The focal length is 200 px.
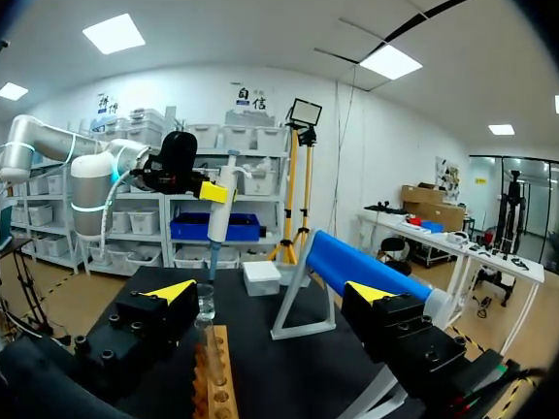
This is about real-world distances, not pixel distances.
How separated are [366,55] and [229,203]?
2.485 meters

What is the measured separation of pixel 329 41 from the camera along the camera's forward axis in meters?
1.556

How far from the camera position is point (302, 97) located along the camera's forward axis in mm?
2388

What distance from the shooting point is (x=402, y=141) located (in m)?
2.892

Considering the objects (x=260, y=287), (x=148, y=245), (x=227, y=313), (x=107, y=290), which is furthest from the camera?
(x=148, y=245)

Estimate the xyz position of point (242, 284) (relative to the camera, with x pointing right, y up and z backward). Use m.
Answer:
(-0.127, -0.258, -0.663)

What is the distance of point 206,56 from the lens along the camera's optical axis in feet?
6.103

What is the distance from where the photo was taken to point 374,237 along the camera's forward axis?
2553 millimetres

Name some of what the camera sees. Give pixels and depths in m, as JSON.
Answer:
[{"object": "pipette", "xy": [217, 217], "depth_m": 0.307}]

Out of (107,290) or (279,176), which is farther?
(279,176)

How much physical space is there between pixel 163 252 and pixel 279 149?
151.2 centimetres

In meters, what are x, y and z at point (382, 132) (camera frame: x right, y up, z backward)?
(1.631, 1.212, -2.769)

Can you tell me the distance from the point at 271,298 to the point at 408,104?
3.751 metres

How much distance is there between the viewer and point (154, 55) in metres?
1.589

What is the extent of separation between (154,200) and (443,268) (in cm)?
415.5

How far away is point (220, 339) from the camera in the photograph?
29.6cm

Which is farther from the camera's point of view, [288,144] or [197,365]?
[288,144]

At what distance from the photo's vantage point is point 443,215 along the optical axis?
7.437ft
